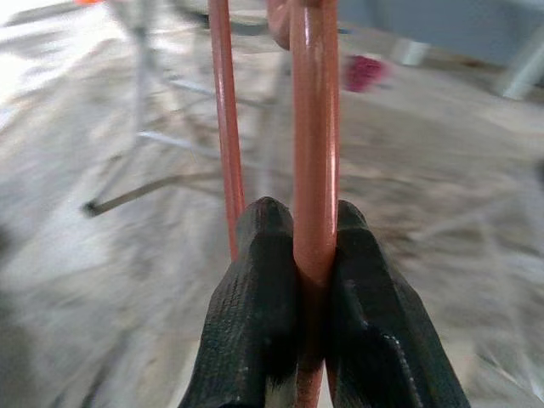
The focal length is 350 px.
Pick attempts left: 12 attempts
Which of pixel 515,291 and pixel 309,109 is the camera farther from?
pixel 515,291
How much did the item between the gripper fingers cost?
I can't tell its cost from the photo.
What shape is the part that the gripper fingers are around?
It is long, straight and rod-like.
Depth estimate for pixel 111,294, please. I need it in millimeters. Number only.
794
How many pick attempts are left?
12 attempts
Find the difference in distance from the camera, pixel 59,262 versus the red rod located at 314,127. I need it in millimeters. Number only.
754
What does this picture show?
Two black gripper fingers are around a shiny reddish-brown rod, with a thinner rod of the same colour beside it and a blurry greyish floor and metal legs behind.
